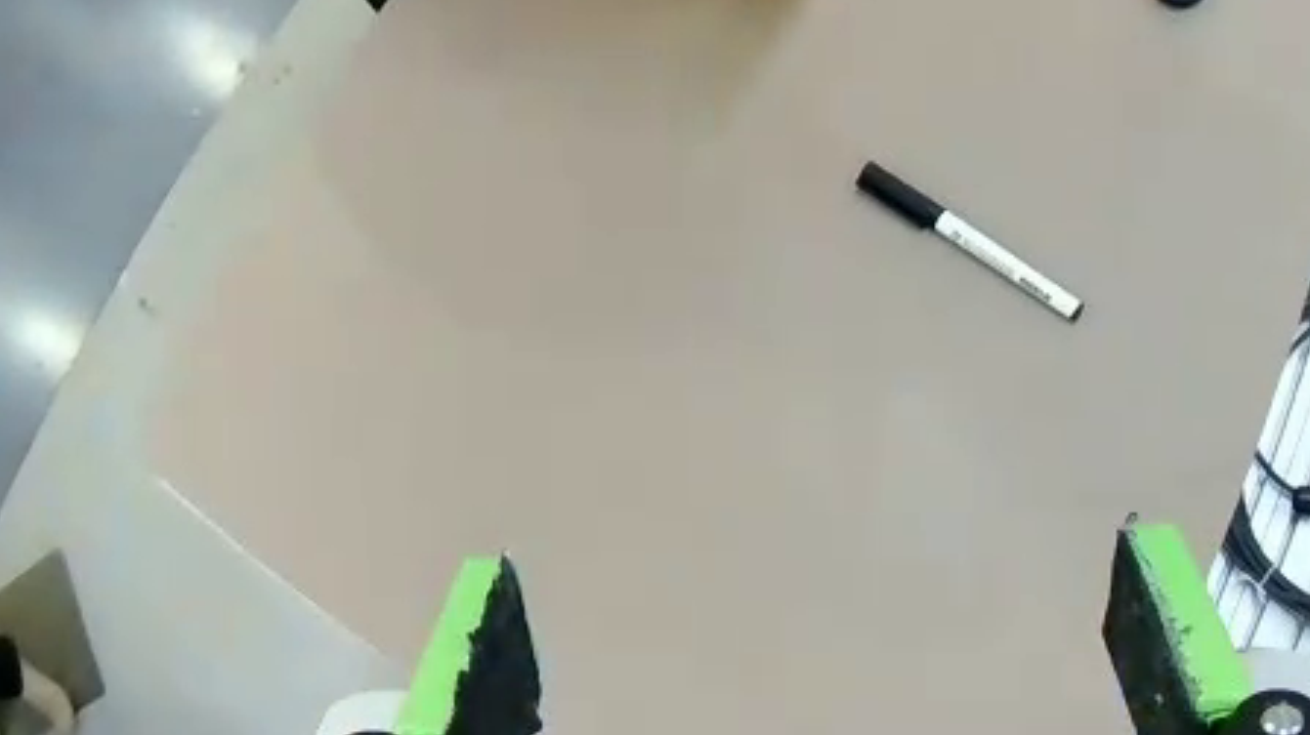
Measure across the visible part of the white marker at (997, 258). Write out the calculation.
Actual span ≈ 13.3 cm
Edges: (863, 174), (1079, 309)
Apparent span = √((1079 − 863)² + (309 − 174)²) = 255 px
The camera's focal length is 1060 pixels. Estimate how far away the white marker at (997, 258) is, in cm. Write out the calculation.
Depth = focal length × actual span ÷ apparent span = 1060 × 13.3 ÷ 255 = 55.3 cm
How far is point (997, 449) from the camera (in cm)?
50.4
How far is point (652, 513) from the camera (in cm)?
51.7
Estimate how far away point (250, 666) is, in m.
1.390
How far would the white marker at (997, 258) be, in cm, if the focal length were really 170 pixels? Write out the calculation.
Depth = focal length × actual span ÷ apparent span = 170 × 13.3 ÷ 255 = 8.9 cm
